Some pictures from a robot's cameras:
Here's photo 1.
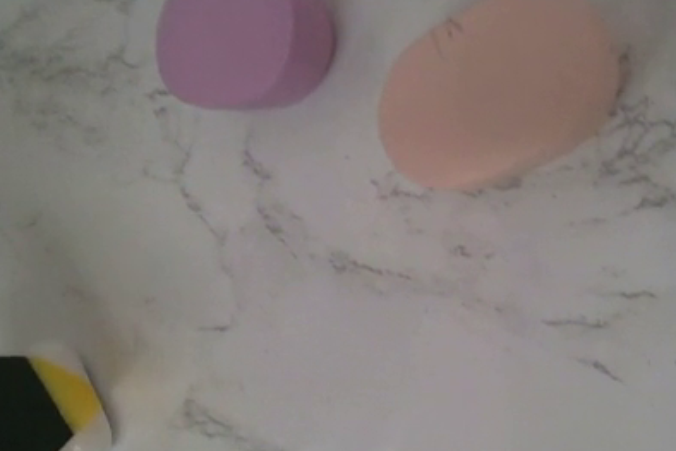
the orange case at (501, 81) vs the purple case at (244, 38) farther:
the purple case
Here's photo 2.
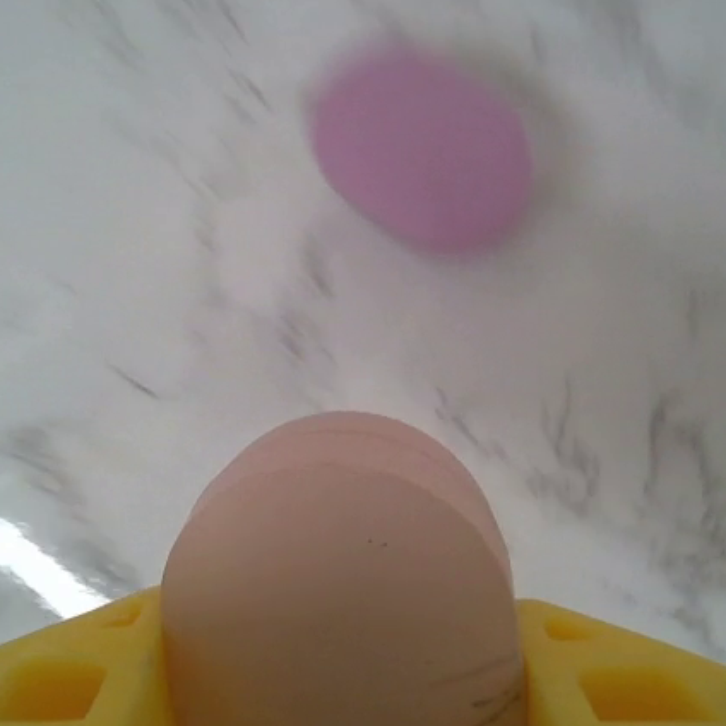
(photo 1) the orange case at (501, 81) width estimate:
0.041 metres
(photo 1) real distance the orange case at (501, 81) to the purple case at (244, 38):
0.085 metres
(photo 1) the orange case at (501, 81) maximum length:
0.060 metres
